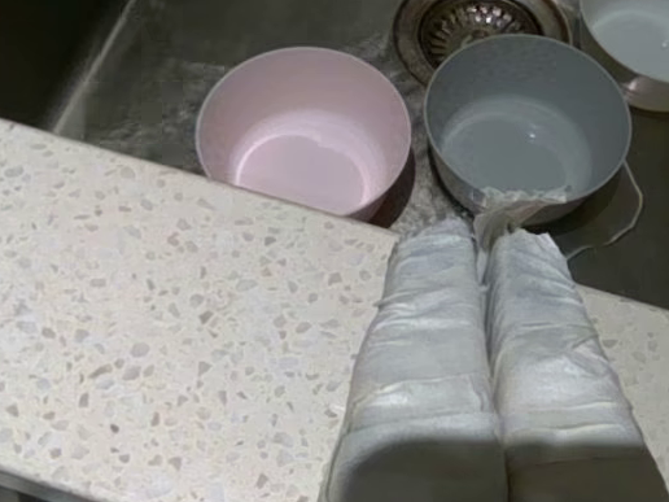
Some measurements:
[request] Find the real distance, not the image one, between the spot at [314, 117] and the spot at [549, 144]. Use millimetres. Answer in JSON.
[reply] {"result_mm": 147}
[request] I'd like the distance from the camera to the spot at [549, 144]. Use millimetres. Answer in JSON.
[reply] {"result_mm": 514}
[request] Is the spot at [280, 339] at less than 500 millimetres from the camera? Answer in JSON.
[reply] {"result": true}
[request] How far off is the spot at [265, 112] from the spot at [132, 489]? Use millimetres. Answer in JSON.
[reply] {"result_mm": 338}
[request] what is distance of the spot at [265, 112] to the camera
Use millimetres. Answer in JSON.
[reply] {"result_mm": 526}
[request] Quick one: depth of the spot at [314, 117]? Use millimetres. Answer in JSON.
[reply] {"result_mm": 526}
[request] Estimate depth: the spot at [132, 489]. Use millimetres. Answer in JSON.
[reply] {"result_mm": 222}
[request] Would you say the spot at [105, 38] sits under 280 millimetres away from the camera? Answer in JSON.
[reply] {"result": false}
